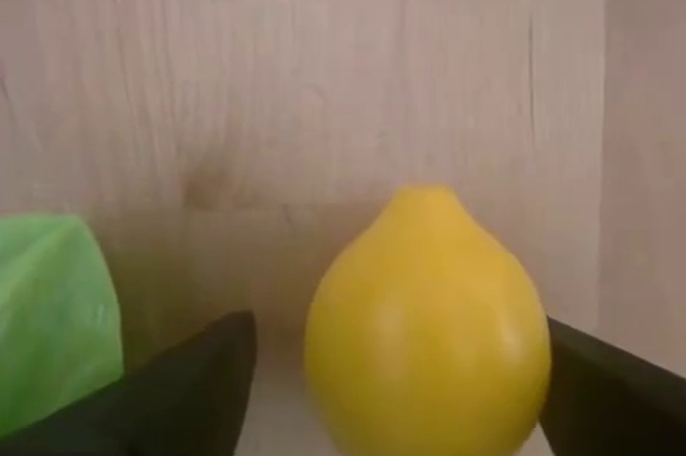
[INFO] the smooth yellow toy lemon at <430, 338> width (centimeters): 4.3
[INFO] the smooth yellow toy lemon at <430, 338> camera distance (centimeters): 7.5
